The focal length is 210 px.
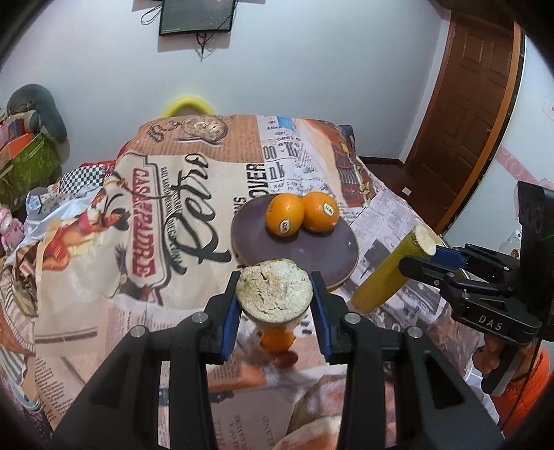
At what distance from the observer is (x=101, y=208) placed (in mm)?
247

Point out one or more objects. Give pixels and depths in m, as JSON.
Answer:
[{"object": "yellow-green cut stalk", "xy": [387, 275], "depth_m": 0.175}]

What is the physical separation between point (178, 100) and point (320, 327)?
52.25 inches

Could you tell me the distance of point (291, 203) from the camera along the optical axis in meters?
0.293

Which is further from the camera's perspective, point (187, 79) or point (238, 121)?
point (187, 79)

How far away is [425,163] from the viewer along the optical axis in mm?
1710

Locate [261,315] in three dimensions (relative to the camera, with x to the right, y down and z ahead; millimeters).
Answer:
(-8, 44, 94)

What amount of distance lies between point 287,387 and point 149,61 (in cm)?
141.2

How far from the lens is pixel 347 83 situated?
1254 millimetres

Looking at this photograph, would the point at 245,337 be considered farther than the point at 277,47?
No

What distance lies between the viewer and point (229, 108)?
3.824ft

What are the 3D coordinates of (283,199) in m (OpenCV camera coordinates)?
(0.008, -0.034, 0.296)

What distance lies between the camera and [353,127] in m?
1.574

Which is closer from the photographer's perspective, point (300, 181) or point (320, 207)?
point (320, 207)

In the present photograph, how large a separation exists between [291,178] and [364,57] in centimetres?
143.4

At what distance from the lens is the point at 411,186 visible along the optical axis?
1795mm

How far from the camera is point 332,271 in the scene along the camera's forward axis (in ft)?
0.931

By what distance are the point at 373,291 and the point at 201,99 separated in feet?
4.294
